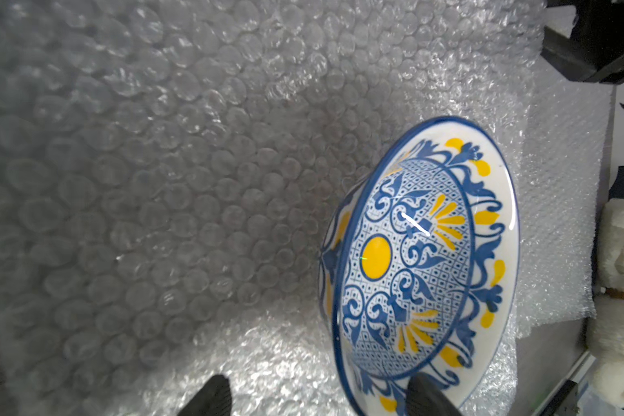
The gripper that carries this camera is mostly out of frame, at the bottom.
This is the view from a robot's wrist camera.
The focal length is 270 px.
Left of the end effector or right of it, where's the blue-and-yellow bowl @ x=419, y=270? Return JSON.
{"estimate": "right"}
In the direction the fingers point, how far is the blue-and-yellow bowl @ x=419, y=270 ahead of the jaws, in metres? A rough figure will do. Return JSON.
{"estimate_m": 0.07}
